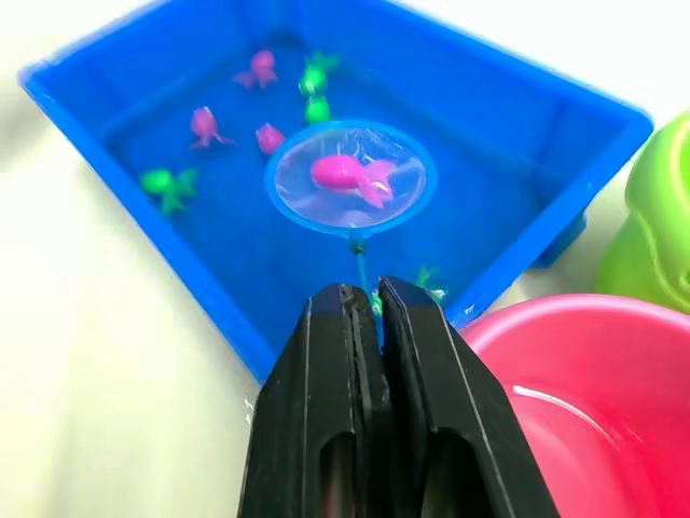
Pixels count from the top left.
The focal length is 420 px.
Input: Any idea how far the spot at (42, 85) is from the spot at (506, 160)? Use m. No need to be exact. Format: JSON
Output: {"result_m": 0.27}
Input: From the spot at (532, 95), how far is the spot at (234, 139)? Use m. No need to be exact. Format: JSON
Output: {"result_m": 0.18}
Input: Estimate the distance from the camera to the spot at (425, 116). Use m. No need to be exact. Format: JSON
Output: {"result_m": 0.27}
